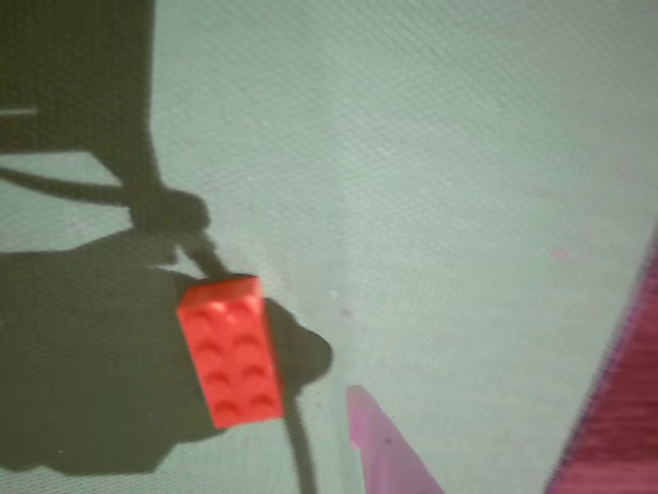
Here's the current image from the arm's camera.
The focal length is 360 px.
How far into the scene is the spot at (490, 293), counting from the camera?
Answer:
9.3 centimeters
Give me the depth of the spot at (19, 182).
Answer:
7.4 centimeters
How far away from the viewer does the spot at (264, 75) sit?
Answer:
7.2 centimeters
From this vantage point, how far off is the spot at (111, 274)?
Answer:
8.1 centimeters
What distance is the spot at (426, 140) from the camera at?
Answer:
7.9 centimeters
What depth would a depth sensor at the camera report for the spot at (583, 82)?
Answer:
7.9 centimeters
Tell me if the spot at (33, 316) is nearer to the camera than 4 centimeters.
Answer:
No
